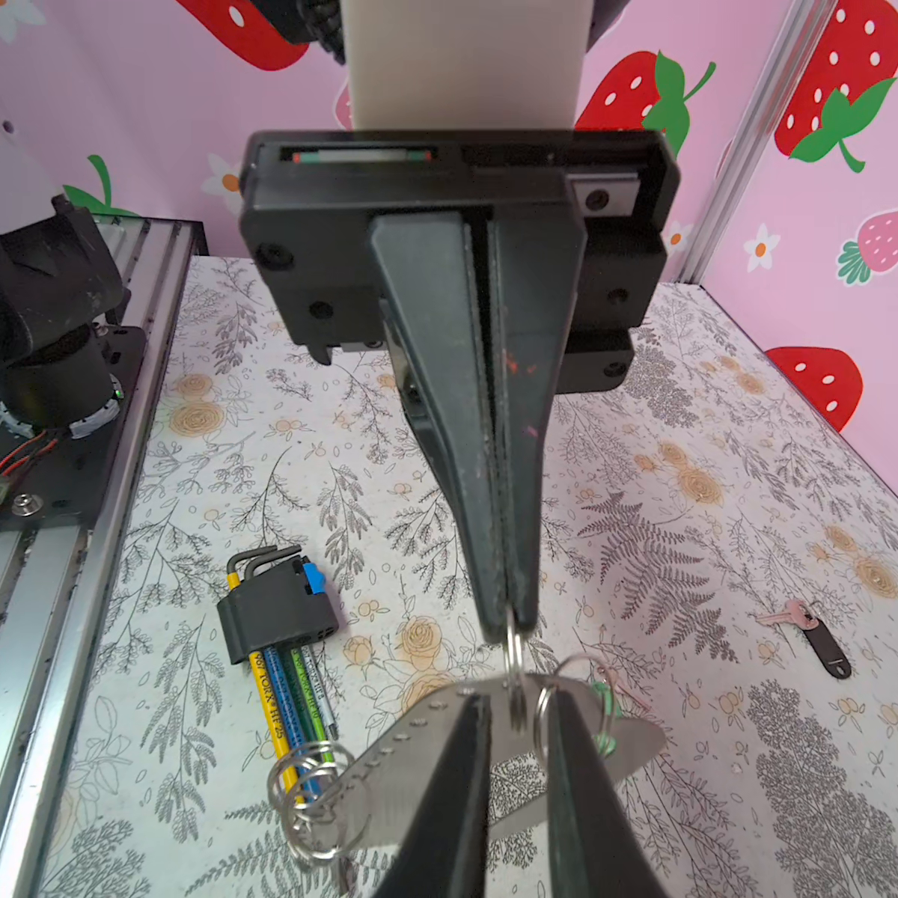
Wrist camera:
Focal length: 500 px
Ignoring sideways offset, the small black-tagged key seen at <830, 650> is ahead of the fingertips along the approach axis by 217 millimetres.
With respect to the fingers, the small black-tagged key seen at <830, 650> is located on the right.
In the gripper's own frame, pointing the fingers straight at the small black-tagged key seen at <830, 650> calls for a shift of 248 millimetres right and 230 millimetres down.
